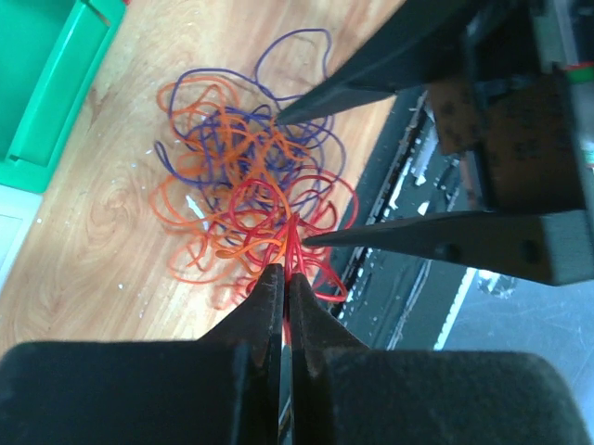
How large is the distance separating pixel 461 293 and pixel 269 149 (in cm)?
24.7

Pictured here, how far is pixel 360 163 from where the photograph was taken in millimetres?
342

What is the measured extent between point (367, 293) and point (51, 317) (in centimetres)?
24.8

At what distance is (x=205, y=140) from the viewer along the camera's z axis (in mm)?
287

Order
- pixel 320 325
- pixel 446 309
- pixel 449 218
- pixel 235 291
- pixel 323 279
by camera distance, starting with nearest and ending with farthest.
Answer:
pixel 320 325
pixel 449 218
pixel 235 291
pixel 323 279
pixel 446 309

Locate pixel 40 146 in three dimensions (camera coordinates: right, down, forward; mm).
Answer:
(-139, -41, 213)

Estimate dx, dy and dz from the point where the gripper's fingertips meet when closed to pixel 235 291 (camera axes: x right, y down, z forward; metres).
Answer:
(-0.044, 0.034, 0.161)

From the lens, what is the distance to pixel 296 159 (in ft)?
1.039

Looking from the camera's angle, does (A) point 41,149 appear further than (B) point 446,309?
No

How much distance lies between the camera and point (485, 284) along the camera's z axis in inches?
16.47

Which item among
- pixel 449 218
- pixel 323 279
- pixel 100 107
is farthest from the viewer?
pixel 323 279

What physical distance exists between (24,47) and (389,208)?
0.292 meters

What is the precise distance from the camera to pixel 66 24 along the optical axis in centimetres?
20.8

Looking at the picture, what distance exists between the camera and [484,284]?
0.417 meters

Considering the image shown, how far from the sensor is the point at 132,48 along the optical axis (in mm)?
261

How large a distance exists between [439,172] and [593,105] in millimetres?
276

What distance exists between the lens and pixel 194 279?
296 millimetres

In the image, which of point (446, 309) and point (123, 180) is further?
point (446, 309)

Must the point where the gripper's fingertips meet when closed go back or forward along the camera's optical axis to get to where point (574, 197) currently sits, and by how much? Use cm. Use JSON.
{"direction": "back", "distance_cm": 3.5}

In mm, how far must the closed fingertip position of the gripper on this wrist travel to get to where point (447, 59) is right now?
108

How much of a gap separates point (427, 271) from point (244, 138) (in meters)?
0.212

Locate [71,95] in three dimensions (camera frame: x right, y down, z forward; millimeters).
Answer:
(-126, -71, 221)

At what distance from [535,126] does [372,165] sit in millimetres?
234

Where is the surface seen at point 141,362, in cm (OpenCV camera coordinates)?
(-1.3, 1.2, 3.3)

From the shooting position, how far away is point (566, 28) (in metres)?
0.114

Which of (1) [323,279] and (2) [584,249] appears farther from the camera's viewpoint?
(1) [323,279]

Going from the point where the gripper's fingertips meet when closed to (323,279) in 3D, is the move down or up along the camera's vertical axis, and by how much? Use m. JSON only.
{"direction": "down", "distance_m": 0.029}
